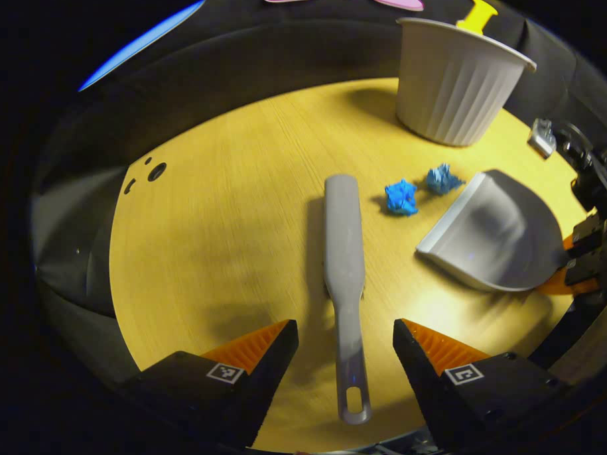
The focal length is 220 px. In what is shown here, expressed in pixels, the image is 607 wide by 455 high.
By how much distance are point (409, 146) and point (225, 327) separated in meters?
0.412

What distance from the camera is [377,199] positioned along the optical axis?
267mm

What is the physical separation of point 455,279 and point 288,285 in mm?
204

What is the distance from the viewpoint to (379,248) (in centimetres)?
23.9

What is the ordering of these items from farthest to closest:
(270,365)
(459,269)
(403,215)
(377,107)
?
(377,107), (403,215), (459,269), (270,365)

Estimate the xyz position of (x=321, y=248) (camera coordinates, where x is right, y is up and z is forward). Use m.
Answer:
(0.021, -0.028, 0.247)

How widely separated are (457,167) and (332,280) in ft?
0.996

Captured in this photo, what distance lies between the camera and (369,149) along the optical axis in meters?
0.307

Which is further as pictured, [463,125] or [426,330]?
[463,125]

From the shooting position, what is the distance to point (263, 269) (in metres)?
0.246

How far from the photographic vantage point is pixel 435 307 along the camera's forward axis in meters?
0.195

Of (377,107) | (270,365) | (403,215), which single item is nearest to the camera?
(270,365)

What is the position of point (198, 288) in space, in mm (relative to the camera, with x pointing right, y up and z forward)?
(-142, -88, 246)

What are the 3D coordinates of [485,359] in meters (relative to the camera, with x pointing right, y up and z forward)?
(0.081, -0.074, 0.053)

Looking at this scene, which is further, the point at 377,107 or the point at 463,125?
the point at 377,107

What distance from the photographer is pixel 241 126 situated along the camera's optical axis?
0.357 m

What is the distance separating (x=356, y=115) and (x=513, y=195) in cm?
32.9

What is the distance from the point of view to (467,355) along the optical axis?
6.6 centimetres

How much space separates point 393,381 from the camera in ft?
0.543

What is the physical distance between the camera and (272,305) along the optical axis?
22.6cm

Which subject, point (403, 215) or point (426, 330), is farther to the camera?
point (403, 215)

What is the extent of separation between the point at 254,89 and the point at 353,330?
46.2 cm

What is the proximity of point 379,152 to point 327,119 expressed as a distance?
126 mm
